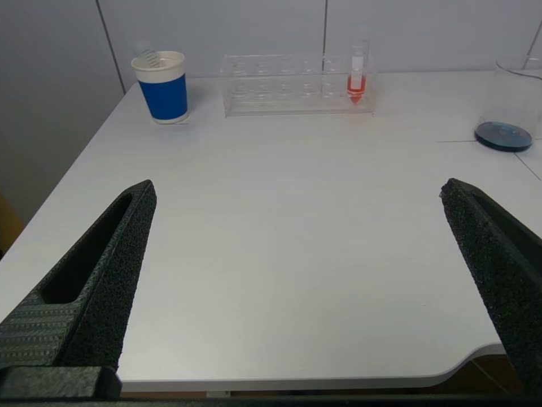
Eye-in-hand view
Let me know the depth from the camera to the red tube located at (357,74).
55.1 centimetres from the camera.
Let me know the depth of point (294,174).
45.6 centimetres from the camera.
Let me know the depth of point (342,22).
65.1 centimetres from the camera.
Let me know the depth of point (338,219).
39.2 centimetres from the camera.
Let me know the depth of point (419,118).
55.9 centimetres from the camera.
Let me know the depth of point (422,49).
68.5 centimetres from the camera.
